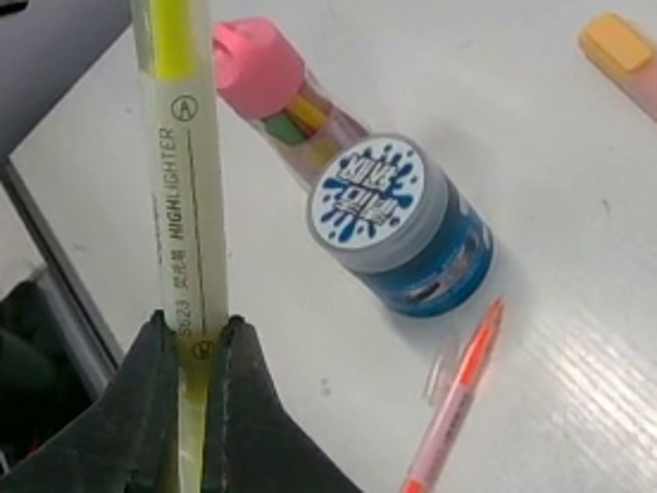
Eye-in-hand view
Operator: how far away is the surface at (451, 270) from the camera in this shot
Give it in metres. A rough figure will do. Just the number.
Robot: 0.44
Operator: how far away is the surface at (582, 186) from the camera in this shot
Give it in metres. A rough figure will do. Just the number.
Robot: 0.45
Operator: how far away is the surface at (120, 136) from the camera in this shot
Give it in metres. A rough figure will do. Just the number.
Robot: 0.67
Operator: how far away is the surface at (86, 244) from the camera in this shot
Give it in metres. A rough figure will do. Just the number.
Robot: 0.63
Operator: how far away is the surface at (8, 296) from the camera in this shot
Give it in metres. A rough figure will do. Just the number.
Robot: 0.63
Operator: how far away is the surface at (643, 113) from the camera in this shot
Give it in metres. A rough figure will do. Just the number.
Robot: 0.45
